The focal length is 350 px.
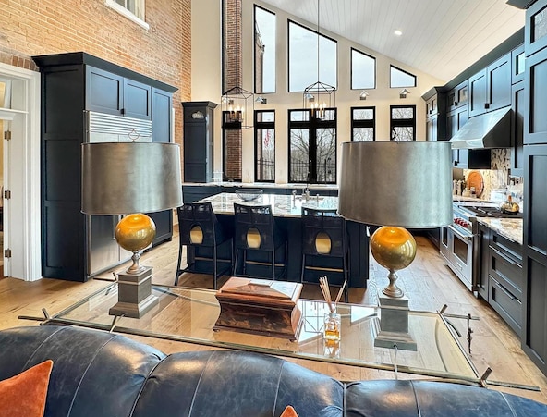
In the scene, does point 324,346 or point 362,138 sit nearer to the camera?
point 324,346

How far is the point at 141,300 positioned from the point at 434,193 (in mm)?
1489

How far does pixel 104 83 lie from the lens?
14.5ft

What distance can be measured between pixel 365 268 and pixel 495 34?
3.25 meters

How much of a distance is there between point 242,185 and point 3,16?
185 inches

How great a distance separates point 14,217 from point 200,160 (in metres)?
4.05

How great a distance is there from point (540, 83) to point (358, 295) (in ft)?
8.19

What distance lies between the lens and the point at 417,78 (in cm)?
718

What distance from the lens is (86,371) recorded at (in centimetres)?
101

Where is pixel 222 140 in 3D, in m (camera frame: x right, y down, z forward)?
(-1.22, -1.63, 8.25)

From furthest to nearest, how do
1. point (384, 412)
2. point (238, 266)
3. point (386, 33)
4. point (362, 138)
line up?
point (362, 138), point (386, 33), point (238, 266), point (384, 412)

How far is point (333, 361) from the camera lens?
4.46 ft

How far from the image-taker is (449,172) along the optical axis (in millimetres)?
1224

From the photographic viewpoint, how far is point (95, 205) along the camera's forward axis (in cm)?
158

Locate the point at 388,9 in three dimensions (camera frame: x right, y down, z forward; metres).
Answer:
(1.70, -2.94, 5.09)

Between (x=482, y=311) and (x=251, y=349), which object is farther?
(x=482, y=311)

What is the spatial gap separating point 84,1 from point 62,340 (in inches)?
209

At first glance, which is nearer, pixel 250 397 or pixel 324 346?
pixel 250 397

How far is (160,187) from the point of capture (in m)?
1.64

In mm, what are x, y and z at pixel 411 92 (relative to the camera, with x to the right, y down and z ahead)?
(2915, -2435, 7243)

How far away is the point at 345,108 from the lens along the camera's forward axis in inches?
301

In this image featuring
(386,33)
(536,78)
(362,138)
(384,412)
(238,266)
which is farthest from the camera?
(362,138)

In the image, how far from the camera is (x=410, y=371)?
4.09ft
